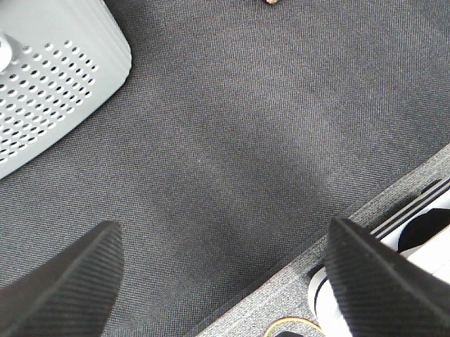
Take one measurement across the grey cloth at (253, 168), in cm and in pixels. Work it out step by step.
Real span ≈ 36.0 cm
Opposite edges: (22, 168), (413, 168)
Span in the image = 413 - 22 = 391 px
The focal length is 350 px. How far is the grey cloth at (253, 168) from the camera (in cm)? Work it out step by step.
Distance = focal length × real span / span in the image = 350 × 36.0 / 391 = 32.2 cm
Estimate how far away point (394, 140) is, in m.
0.305
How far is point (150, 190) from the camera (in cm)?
31.9
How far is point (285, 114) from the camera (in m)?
0.320
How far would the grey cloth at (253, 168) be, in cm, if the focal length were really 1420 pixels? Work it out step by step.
Distance = focal length × real span / span in the image = 1420 × 36.0 / 391 = 130.7 cm
